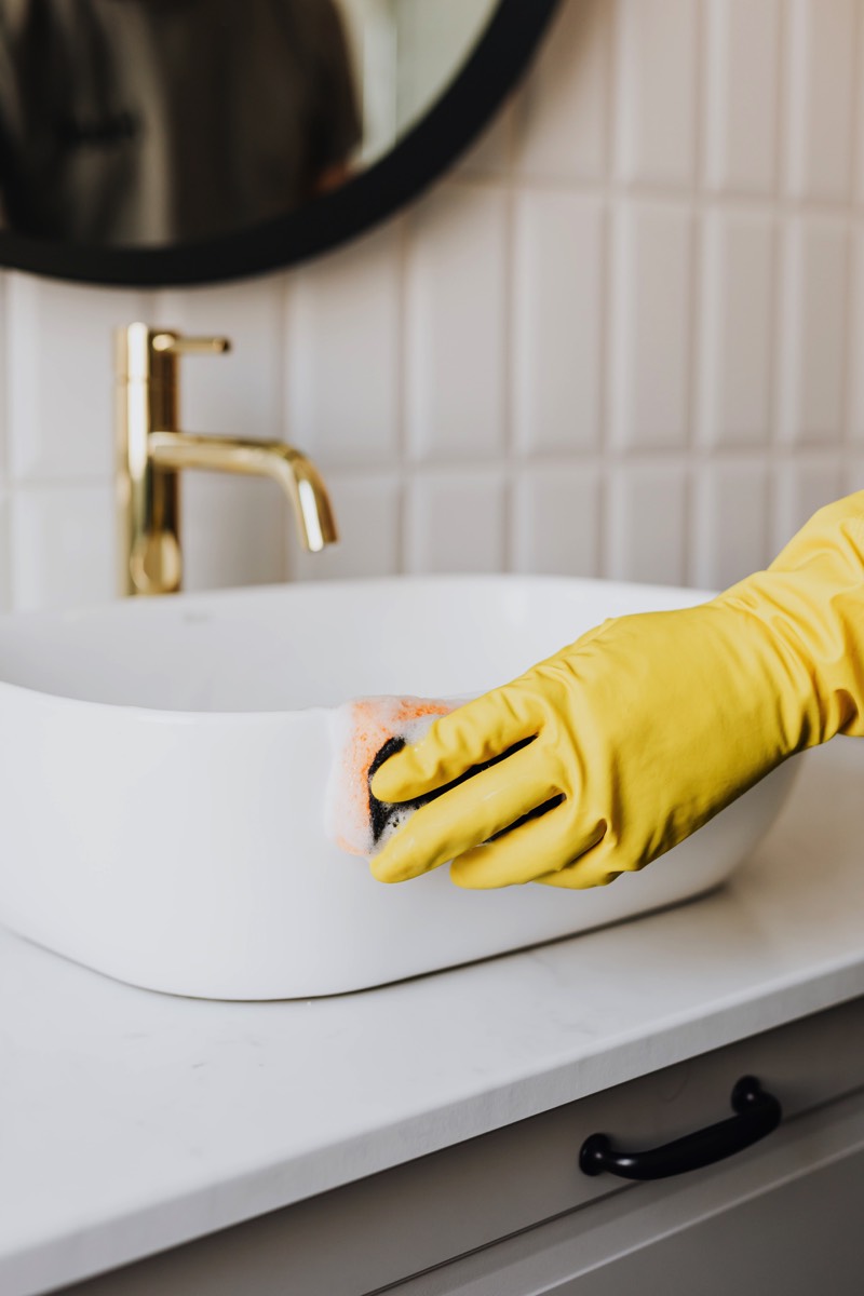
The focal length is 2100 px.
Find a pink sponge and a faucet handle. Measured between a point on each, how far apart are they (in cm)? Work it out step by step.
Pink sponge: pixel (364, 757), depth ≈ 89.0 cm
Faucet handle: pixel (189, 345), depth ≈ 130.8 cm
Difference across the image ≈ 26.5 cm
Depth difference = 130.8 - 89.0 = 41.8 cm
Straight-line distance = √(difference across the image² + depth difference²) = √(26.5² + 41.8²) = 49.5 cm
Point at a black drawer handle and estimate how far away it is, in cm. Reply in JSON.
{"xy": [696, 1143], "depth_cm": 97.8}
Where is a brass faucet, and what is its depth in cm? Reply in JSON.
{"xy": [181, 451], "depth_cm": 133.3}
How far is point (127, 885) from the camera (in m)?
0.912
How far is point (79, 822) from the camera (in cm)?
91.2
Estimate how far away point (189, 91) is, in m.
1.425
